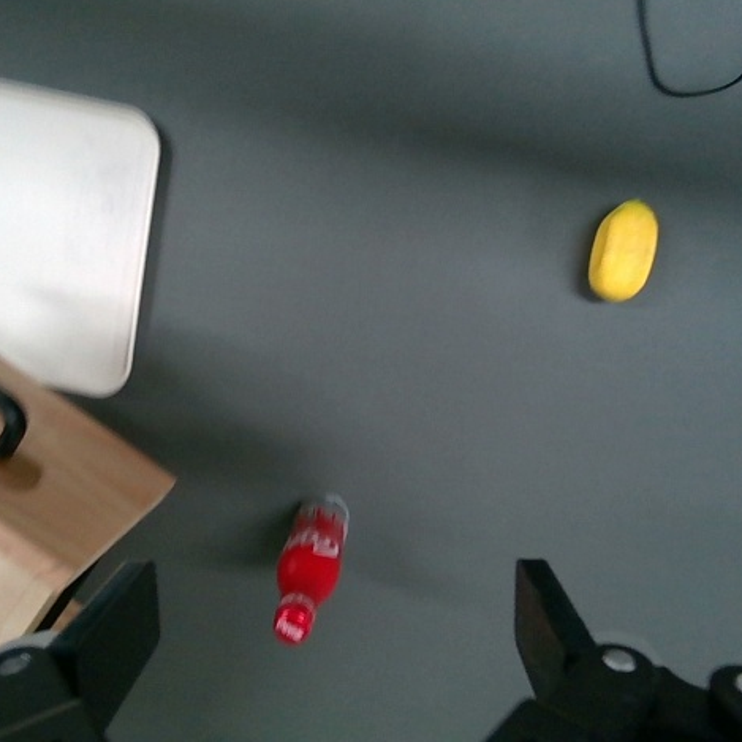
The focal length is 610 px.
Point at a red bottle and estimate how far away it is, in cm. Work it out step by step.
Location: (314, 551)
Opposite edges: (281, 559), (338, 578)
Size in pixels = √((338 - 281)² + (578 - 559)²) = 60 px
Actual size ≈ 5.0 cm
Depth = focal length × actual size / size in pixels = 610 × 5.0 / 60 = 50.8 cm
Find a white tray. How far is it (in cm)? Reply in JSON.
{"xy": [3, 195], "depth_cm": 56.6}
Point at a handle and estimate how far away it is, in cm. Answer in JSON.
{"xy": [15, 418], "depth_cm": 30.0}
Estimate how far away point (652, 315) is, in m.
0.574
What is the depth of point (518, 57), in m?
0.534
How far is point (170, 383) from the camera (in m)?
0.598
